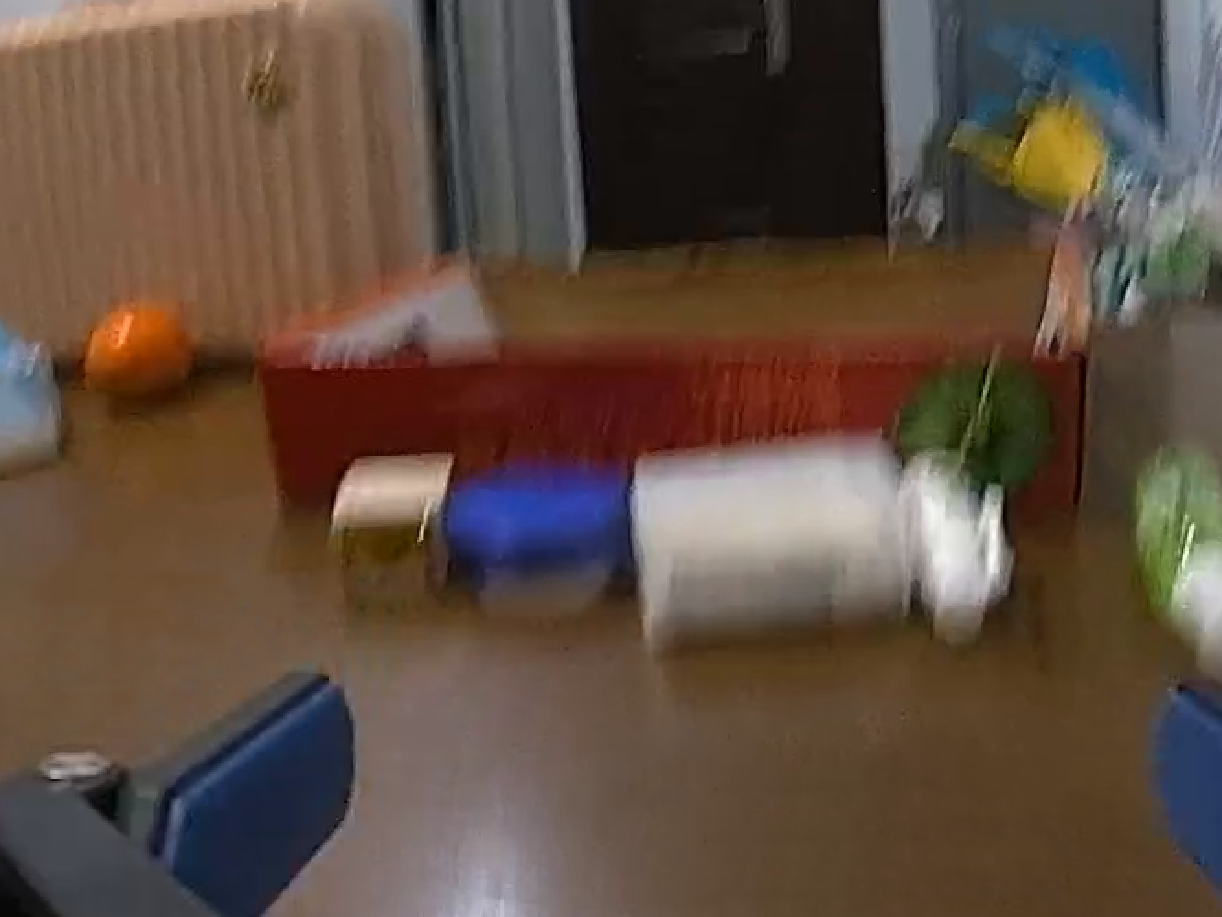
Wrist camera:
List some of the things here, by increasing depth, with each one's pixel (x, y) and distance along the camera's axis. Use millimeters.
white plastic container: [761, 539], 416 mm
blue lidded container: [539, 539], 444 mm
red cardboard box: [423, 366], 521 mm
orange fruit: [140, 350], 738 mm

